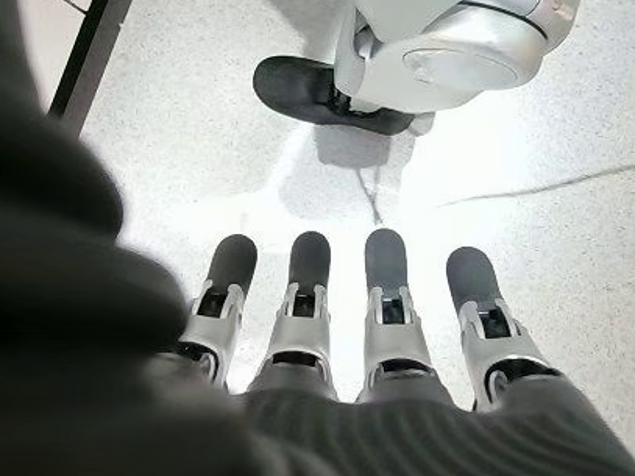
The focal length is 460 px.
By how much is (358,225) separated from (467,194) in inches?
4.75

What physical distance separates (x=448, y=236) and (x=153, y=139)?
0.343 meters

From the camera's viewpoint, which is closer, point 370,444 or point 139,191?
point 370,444

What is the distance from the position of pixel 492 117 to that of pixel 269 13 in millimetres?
264

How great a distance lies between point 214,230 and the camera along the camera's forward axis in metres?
0.523

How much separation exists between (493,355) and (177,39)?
20.49 inches

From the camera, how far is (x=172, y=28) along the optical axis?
0.516m

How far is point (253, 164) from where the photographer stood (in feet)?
1.704

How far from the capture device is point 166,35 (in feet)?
1.694

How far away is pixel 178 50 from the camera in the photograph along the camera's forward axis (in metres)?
0.517

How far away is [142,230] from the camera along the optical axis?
525mm

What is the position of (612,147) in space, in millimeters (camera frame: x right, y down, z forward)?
(305, -93, 488)

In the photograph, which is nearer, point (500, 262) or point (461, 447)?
point (461, 447)

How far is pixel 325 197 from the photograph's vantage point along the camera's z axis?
516 millimetres

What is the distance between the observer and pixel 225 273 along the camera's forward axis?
0.125m

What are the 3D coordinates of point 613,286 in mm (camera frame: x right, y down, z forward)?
(312, 51, 491)

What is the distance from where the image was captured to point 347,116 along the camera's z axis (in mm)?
490

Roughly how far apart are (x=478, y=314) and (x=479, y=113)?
436 millimetres

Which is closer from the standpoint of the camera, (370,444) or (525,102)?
(370,444)

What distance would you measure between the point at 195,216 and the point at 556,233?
15.41 inches

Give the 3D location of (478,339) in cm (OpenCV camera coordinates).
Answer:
(3.6, 2.3, 10.3)
